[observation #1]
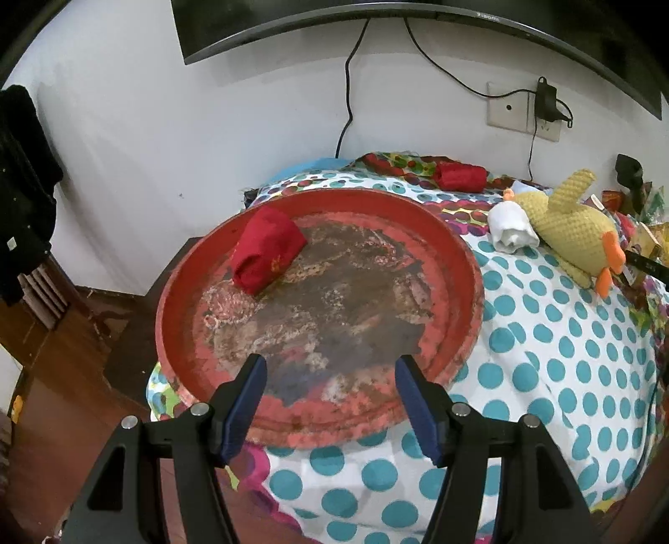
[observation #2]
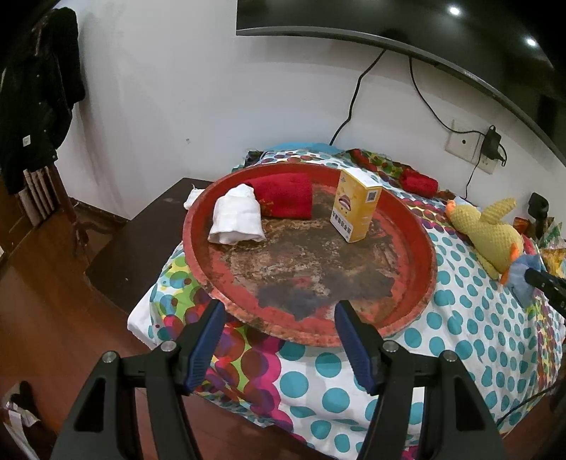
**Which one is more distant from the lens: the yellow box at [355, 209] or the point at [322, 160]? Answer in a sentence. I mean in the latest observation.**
My answer is the point at [322, 160].

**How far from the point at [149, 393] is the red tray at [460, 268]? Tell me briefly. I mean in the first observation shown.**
Around 34.0cm, point to point.

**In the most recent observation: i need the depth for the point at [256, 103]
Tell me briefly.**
Somewhere near 47.7cm.

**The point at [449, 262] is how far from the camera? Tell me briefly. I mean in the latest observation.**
Roughly 26.9cm.

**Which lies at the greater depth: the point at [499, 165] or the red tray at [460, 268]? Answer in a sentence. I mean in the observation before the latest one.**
It would be the point at [499, 165].

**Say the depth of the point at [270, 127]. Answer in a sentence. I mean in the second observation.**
I'd say 51.2cm.

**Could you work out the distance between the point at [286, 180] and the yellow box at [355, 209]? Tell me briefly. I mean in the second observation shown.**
Roughly 10.9cm in a straight line.

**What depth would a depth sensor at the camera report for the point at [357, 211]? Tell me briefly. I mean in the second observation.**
Looks like 25.1cm.

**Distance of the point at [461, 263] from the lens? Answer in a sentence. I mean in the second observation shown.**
I'd estimate 26.8cm.

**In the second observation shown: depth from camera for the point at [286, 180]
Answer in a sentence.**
I'd estimate 30.2cm.

